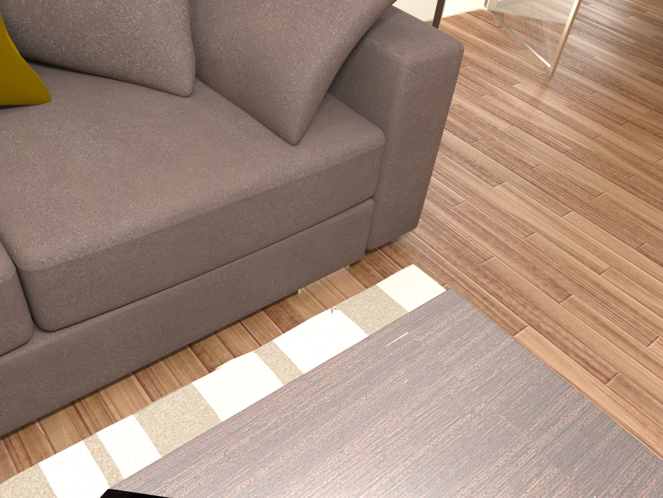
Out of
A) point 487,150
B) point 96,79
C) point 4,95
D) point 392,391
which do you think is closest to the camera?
point 392,391

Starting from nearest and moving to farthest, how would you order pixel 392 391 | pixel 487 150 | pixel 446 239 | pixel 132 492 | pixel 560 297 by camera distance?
pixel 132 492 → pixel 392 391 → pixel 560 297 → pixel 446 239 → pixel 487 150

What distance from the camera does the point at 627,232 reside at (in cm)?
242

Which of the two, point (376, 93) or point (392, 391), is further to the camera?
point (376, 93)

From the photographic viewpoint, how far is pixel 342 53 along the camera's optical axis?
1542mm

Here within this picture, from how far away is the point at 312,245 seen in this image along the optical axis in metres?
1.81

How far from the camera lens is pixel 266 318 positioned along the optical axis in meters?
1.87

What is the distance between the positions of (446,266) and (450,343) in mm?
1031

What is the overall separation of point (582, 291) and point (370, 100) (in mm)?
1031

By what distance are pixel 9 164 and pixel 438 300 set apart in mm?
1019

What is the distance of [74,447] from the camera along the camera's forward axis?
149cm

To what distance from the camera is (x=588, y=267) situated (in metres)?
2.24

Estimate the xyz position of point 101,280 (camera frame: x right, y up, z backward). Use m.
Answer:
(-0.51, -0.07, -1.34)

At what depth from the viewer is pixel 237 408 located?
1622mm

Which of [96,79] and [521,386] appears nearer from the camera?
[521,386]

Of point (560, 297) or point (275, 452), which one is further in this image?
point (560, 297)

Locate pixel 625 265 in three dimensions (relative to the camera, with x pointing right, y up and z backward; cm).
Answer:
(110, -6, -227)

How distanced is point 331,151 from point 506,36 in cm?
271

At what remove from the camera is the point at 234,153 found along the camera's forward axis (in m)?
1.53

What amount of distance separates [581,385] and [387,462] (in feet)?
3.61

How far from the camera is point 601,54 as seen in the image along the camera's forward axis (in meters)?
3.80

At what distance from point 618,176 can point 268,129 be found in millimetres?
1837

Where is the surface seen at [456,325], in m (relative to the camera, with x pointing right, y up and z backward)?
(0.24, -0.15, -1.18)
